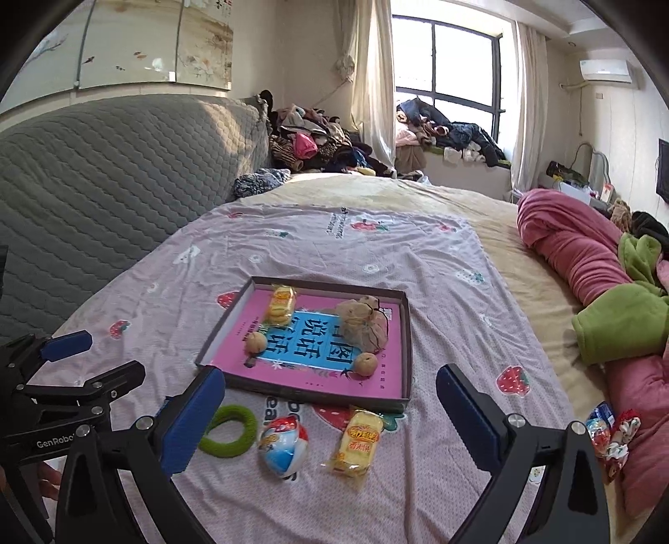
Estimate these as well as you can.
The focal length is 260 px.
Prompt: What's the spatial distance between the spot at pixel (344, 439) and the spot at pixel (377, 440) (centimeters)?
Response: That's roughly 3.7 centimeters.

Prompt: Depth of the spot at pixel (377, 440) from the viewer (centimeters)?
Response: I'd estimate 24.5 centimeters.

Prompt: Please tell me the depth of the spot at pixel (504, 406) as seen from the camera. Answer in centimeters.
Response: Maybe 27.7 centimeters.

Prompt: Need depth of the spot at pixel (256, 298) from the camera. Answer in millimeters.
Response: Around 485 millimeters.

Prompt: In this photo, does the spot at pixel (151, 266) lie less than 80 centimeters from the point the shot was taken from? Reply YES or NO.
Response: YES

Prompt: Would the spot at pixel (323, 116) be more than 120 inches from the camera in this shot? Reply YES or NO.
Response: NO

